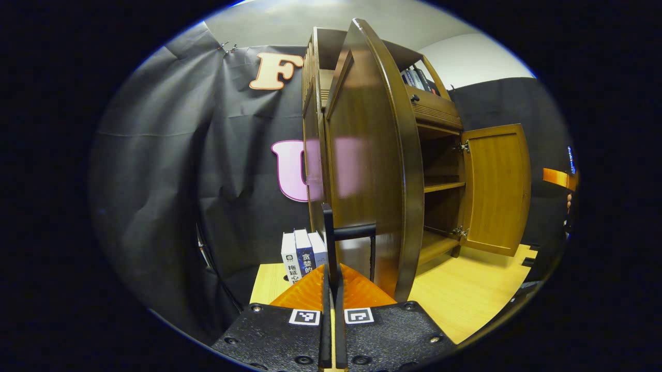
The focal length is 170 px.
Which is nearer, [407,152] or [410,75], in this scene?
[407,152]

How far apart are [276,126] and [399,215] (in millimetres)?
681

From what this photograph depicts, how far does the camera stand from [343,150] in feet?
0.739

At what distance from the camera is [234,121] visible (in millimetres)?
535

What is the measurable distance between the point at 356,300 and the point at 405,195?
0.081 metres

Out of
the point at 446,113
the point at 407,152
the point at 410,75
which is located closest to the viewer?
the point at 407,152

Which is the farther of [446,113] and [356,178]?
[446,113]

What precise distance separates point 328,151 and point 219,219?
46.5cm

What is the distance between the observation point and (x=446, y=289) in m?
0.337

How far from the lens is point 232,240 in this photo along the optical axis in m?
0.518

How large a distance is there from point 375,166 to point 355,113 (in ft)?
0.270

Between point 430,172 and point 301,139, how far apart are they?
0.602 m

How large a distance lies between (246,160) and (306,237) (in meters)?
0.422

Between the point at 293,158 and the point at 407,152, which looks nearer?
the point at 407,152

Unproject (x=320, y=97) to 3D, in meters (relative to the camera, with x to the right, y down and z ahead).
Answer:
(-0.021, -0.228, 0.314)

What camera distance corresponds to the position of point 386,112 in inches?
4.01

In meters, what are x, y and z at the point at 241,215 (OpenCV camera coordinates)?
(-0.347, 0.117, 0.575)

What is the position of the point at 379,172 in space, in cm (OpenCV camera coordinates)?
(3.9, -1.4, 12.6)

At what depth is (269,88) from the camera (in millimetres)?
585

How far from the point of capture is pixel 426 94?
0.393 m

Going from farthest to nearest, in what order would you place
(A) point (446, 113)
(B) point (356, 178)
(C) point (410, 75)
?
(C) point (410, 75), (A) point (446, 113), (B) point (356, 178)

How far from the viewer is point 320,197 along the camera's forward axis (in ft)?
1.213

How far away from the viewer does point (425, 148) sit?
0.653m
